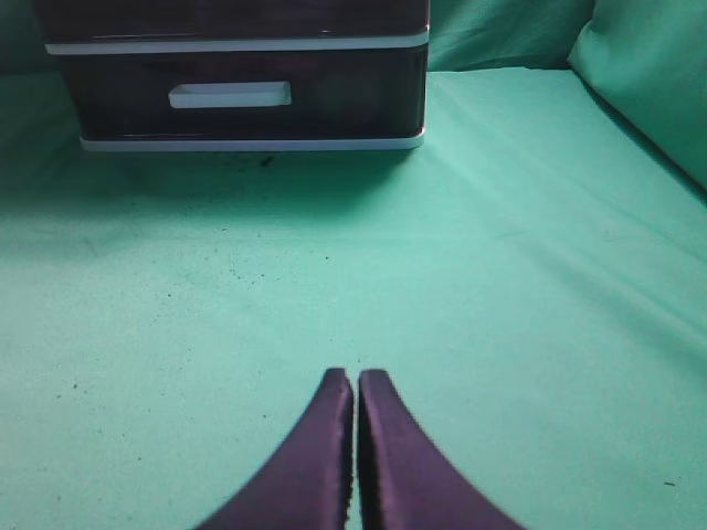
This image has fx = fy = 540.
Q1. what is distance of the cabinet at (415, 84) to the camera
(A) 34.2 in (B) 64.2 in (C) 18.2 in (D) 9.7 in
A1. C

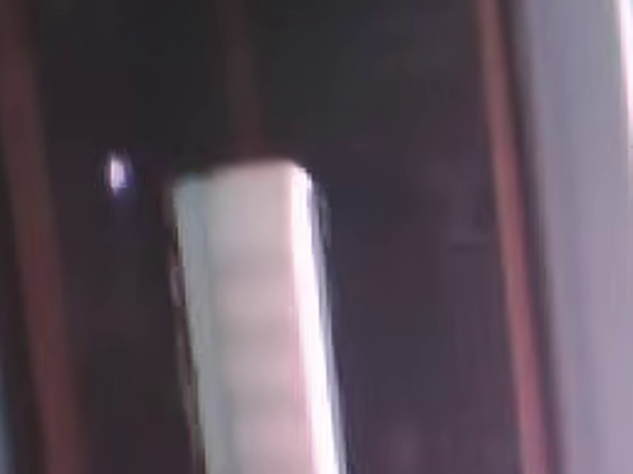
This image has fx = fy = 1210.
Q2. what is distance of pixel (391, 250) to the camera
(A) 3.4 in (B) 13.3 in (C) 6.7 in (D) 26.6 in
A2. C

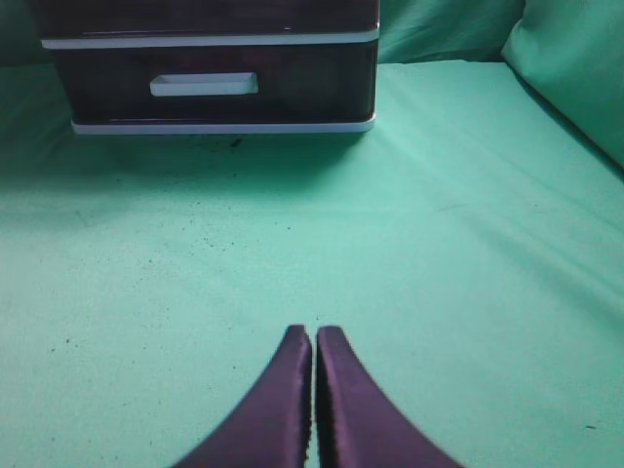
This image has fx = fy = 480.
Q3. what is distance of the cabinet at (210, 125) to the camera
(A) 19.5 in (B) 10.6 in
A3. A

